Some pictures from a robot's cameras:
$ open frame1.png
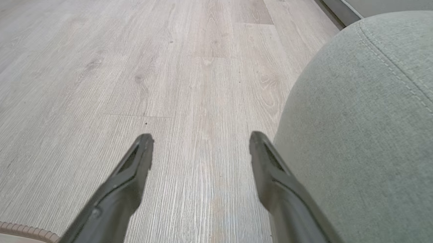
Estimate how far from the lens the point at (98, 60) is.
791mm
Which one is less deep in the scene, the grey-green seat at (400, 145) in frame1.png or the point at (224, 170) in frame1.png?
the grey-green seat at (400, 145) in frame1.png
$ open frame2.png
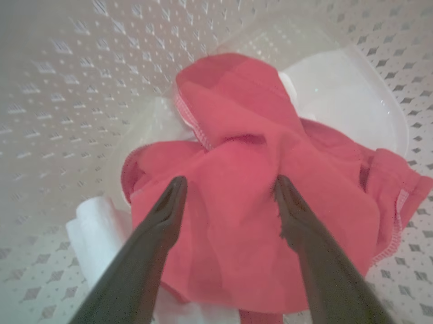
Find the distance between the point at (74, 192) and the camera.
174mm
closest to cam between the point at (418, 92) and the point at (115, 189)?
the point at (418, 92)
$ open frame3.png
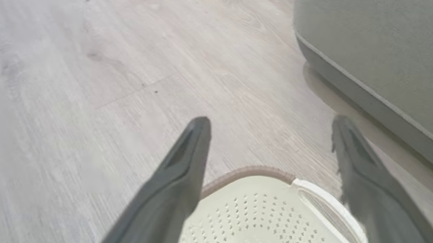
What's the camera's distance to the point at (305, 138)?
598mm
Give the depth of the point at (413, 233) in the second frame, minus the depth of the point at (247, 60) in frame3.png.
-611mm
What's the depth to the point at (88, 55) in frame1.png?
813mm
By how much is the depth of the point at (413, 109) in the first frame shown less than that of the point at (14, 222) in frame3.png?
361mm
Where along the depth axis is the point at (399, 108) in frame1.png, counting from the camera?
195mm
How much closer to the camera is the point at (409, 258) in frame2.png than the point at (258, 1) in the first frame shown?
1155mm
